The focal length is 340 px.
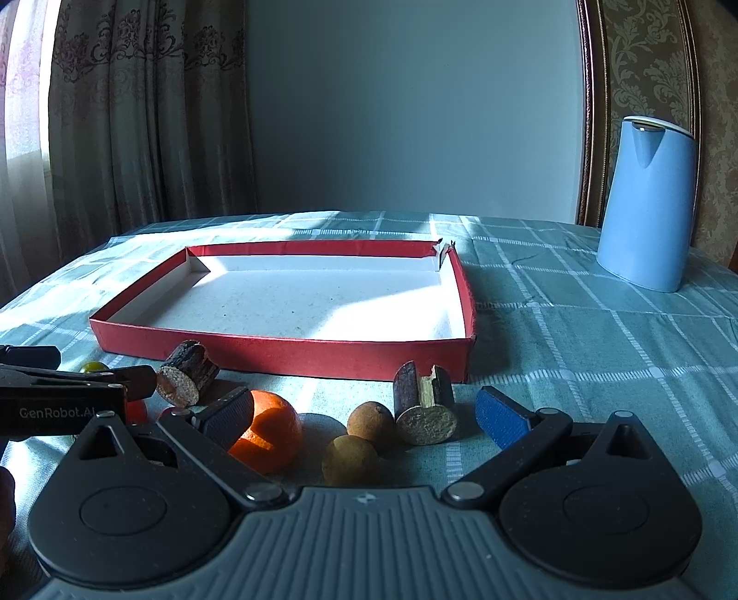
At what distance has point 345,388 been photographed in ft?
0.736

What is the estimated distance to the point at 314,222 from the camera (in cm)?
60.3

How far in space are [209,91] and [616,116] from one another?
4.476ft

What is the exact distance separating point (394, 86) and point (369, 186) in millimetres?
374

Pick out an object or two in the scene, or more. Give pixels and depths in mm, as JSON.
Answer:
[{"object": "red tray", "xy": [285, 353], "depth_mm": 219}, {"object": "checked cloth", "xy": [577, 333], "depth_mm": 265}, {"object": "orange", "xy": [271, 434], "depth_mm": 154}, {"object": "blue jug", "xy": [646, 203], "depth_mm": 327}]

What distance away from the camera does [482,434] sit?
7.08 inches

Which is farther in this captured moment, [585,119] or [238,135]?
[238,135]

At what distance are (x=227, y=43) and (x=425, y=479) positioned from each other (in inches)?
61.10

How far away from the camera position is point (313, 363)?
8.76 inches

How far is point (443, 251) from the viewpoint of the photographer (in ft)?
1.221

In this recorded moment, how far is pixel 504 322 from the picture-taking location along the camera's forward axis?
0.286 m

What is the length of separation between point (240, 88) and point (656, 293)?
1489 mm

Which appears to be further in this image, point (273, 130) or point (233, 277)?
point (273, 130)

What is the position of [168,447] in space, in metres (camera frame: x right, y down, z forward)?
(-0.049, 0.035, 0.071)

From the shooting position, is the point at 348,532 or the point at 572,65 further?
the point at 572,65

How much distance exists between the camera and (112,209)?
802 millimetres

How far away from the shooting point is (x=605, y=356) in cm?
23.3

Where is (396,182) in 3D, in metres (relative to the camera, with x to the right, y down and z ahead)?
(0.111, -0.434, 1.140)
